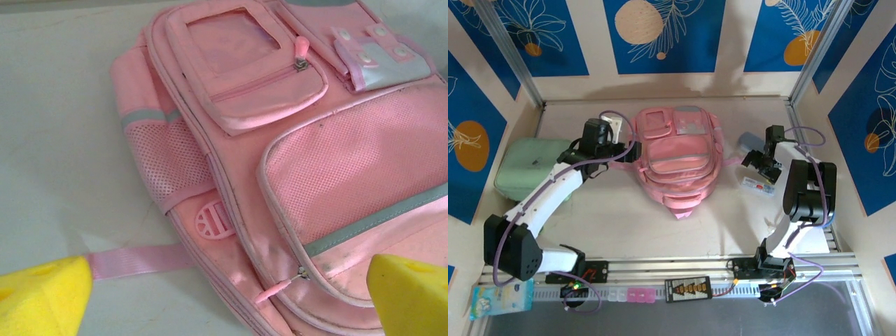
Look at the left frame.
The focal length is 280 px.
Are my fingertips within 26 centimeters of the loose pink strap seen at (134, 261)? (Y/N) Y
